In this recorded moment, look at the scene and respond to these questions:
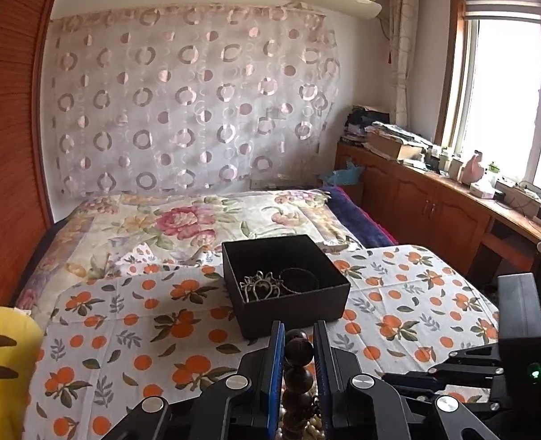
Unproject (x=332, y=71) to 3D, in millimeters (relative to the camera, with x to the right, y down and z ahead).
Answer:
(478, -1264, 2019)

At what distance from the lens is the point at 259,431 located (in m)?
0.055

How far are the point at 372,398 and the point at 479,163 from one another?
5.817ft

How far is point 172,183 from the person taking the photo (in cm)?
205.0

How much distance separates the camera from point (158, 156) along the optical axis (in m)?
1.934

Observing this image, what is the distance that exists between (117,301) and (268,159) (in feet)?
6.512

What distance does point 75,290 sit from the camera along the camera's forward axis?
0.332m

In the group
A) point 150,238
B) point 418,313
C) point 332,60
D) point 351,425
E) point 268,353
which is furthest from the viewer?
point 332,60

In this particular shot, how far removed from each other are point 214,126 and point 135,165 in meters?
0.667

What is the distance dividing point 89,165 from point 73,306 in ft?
6.282

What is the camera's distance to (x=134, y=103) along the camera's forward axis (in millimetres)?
1712

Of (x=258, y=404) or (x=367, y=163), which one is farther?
(x=367, y=163)

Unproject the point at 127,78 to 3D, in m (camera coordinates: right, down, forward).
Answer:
(-1.045, -1.058, 1.609)

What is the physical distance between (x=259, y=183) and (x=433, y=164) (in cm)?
136.7

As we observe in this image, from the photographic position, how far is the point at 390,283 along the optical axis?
15.58 inches

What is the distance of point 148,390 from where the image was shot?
21.2 cm

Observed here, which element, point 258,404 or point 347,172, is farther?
point 347,172

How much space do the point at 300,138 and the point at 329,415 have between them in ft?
7.407

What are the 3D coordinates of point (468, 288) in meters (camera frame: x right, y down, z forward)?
(0.353, 0.111, 0.389)

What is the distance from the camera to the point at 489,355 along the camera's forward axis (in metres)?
0.160

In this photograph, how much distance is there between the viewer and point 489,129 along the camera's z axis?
1.404m

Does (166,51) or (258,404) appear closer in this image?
(258,404)

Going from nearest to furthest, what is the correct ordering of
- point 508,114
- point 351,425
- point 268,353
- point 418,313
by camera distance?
1. point 351,425
2. point 268,353
3. point 418,313
4. point 508,114
